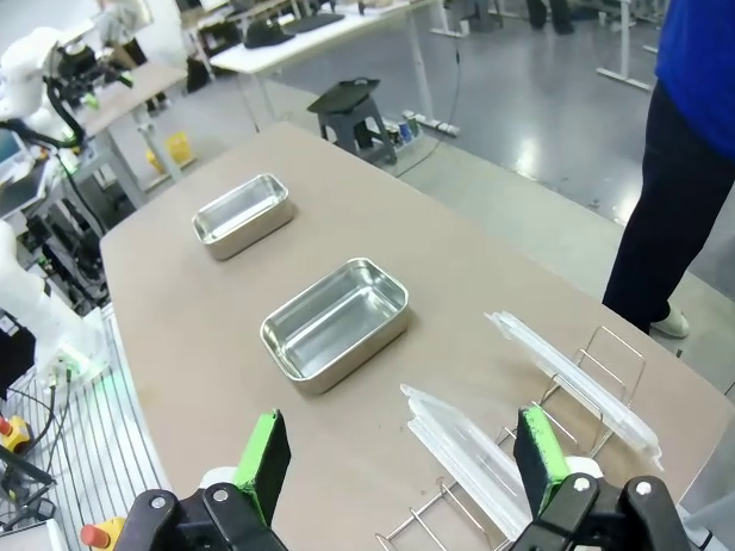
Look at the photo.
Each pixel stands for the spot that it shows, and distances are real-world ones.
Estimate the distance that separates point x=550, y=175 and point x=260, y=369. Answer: 77.9 inches.
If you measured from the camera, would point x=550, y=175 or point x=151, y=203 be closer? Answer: Point x=151, y=203.
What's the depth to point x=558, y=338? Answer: 20.0 inches.
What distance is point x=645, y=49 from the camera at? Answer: 110.3 inches.
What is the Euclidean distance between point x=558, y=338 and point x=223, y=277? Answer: 21.8 inches.
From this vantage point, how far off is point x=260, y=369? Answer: 23.3 inches.
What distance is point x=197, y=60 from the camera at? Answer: 174.0 inches.
